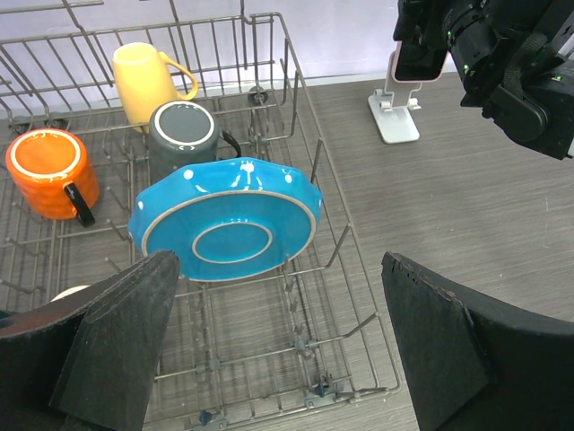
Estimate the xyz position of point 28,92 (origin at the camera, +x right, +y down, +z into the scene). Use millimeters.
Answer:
(-387, -185, 519)

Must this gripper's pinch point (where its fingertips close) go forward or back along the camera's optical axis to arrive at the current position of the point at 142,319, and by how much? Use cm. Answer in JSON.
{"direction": "back", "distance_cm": 3.8}

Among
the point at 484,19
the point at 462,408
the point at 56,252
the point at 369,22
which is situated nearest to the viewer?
the point at 462,408

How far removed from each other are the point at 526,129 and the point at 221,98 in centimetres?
45.0

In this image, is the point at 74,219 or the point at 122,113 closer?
the point at 74,219

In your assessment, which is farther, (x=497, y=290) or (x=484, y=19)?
(x=497, y=290)

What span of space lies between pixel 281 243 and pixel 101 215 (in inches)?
11.57

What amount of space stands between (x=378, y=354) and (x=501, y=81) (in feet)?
1.092

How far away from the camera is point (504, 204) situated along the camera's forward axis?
0.561 meters

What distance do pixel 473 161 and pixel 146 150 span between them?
538 mm

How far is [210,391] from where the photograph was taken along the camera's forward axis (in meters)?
0.411

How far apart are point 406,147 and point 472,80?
0.267 meters

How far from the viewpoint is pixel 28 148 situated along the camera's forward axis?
0.409 metres

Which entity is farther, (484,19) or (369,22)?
(369,22)

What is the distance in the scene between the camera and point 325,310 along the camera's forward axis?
466 mm

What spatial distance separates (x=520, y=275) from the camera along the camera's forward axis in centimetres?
50.5

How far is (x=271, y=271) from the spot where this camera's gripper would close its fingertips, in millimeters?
341

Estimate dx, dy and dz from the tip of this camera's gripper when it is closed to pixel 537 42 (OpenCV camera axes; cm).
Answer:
(20.9, -16.2, 13.7)

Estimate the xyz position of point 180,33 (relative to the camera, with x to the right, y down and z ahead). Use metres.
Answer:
(-0.148, -0.254, 0.482)

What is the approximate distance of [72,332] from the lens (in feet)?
0.248

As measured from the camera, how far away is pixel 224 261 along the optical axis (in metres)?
0.379

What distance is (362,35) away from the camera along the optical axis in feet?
2.134

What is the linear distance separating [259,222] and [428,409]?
242mm

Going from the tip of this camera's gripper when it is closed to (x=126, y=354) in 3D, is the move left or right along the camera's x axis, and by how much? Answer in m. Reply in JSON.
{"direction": "left", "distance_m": 0.043}

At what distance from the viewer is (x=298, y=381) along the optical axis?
0.423 m

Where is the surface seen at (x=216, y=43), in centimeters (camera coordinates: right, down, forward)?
(-10.4, -25.3, 51.0)

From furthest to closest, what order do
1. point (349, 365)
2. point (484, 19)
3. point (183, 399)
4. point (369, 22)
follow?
point (369, 22) > point (349, 365) > point (183, 399) > point (484, 19)
